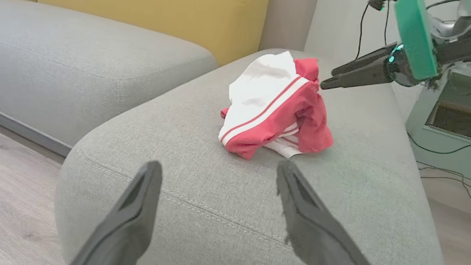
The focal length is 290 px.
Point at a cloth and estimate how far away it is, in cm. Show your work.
Location: (274, 115)
Opposite edges: (223, 117), (321, 97)
Apparent size = sqrt((321 - 223)^2 + (117 - 97)^2) = 100 px
True size ≈ 14.2 cm
Distance from the camera = focal length * true size / apparent size = 290 * 14.2 / 100 = 41.2 cm
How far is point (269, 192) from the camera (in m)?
0.37
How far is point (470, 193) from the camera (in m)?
1.13
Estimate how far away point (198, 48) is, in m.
1.08
